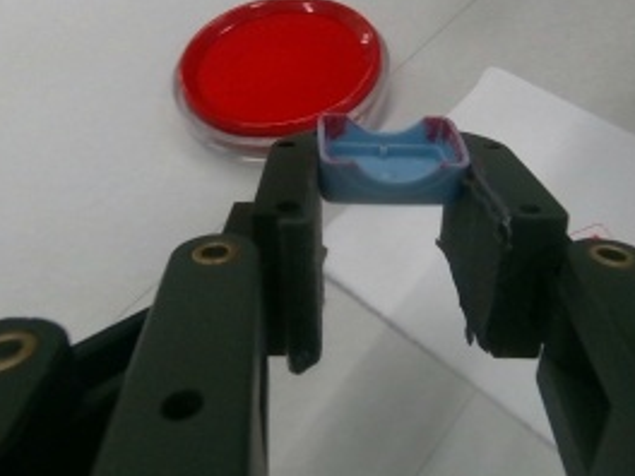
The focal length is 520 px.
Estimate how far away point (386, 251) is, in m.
0.160
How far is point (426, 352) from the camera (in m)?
0.142
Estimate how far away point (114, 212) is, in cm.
17.6
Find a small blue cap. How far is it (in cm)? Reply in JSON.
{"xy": [393, 162], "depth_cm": 8.4}
